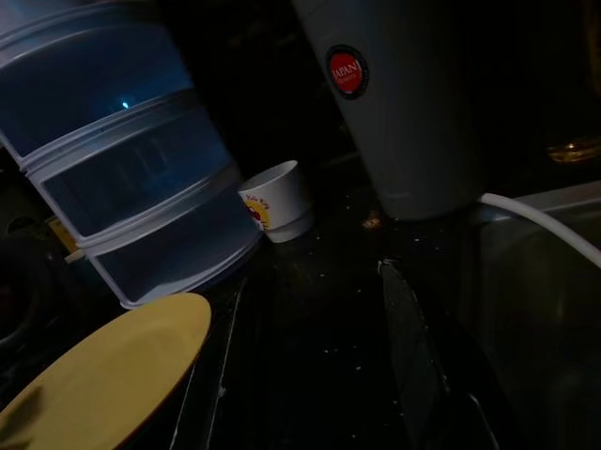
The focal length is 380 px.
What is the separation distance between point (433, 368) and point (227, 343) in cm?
3.8

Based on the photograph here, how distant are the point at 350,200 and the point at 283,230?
106 millimetres

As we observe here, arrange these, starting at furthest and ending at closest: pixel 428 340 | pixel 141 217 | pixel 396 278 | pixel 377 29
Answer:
pixel 141 217 → pixel 377 29 → pixel 396 278 → pixel 428 340

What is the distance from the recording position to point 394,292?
9.5 cm

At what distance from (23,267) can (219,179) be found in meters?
0.27

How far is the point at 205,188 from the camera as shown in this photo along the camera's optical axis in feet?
1.49

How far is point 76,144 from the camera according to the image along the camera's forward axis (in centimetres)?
39.5

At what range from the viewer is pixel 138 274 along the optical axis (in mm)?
491

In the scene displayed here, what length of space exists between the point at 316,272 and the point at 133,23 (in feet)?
1.16

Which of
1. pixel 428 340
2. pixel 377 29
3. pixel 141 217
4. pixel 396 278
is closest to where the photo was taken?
pixel 428 340

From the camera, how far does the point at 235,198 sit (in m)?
0.51

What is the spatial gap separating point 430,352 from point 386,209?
0.34 metres

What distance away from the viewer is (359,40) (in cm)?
31.2

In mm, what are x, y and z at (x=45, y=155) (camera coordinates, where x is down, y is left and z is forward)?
(-65, 266, 397)

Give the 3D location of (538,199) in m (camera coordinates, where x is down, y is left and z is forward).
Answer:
(-0.017, -0.220, 0.350)

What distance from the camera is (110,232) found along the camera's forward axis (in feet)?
1.43

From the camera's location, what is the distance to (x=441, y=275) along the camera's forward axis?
298 millimetres

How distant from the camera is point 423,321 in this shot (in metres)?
0.08

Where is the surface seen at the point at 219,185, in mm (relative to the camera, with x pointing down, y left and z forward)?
(-41, 100, 474)

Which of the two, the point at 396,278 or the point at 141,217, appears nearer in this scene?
the point at 396,278

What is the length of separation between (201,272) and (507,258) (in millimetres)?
334

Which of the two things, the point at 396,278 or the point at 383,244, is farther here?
the point at 383,244
